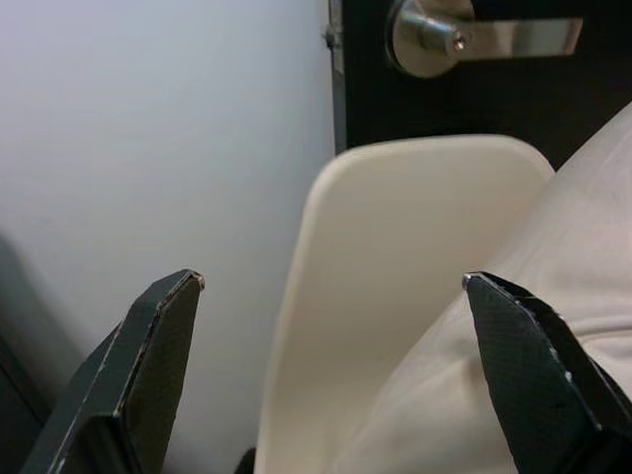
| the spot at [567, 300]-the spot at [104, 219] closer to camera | the spot at [567, 300] |
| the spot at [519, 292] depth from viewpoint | 9.3 cm |
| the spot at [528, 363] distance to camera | 8.3 cm |
